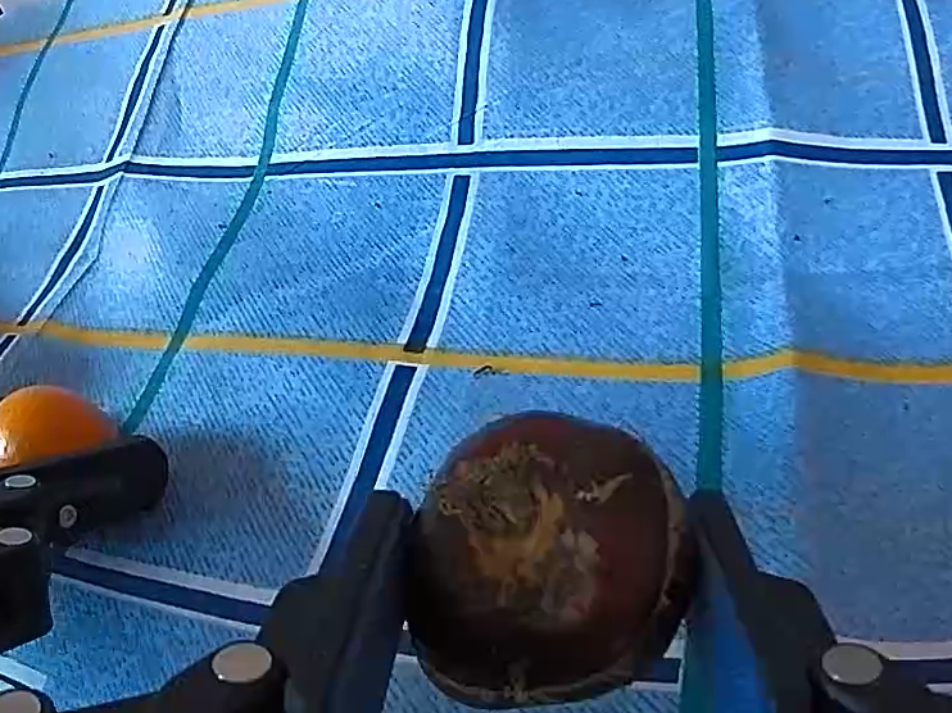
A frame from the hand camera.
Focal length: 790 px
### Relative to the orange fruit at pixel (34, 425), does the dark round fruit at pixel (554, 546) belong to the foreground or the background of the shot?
the foreground

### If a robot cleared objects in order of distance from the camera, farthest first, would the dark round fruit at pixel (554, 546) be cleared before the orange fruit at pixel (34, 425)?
no

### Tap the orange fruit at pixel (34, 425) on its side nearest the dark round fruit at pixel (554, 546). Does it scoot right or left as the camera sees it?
left

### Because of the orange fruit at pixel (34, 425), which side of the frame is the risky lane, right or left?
left

